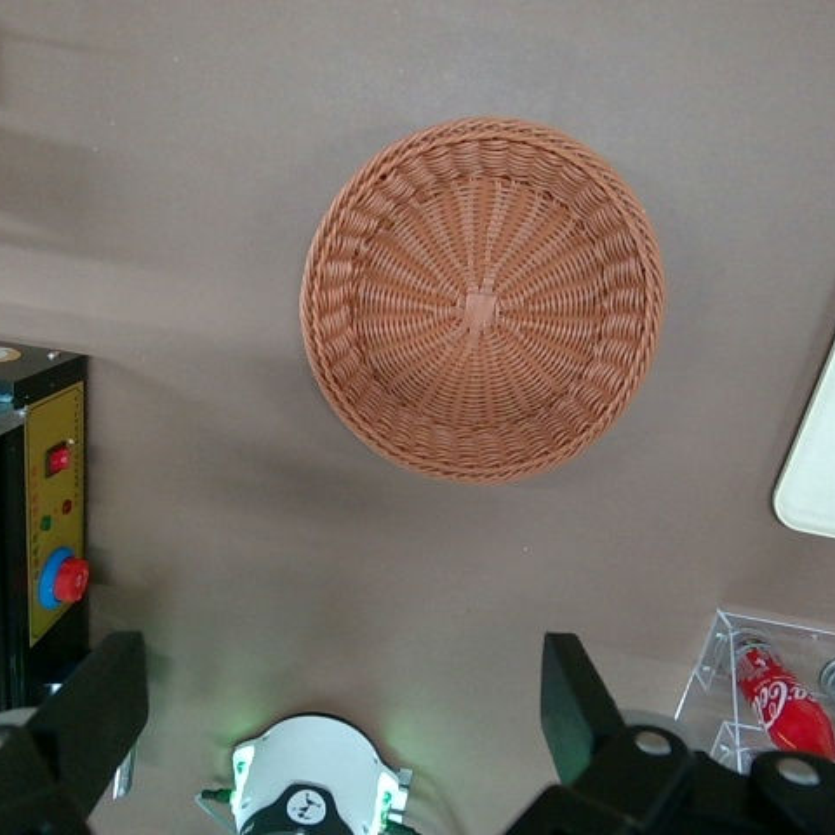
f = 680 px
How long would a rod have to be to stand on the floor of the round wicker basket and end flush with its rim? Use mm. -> 43 millimeters
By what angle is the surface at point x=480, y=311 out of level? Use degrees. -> 2°
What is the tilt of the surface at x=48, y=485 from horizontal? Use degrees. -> 89°
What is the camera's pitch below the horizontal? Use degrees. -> 74°
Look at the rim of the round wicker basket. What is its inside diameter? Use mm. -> 274 millimeters
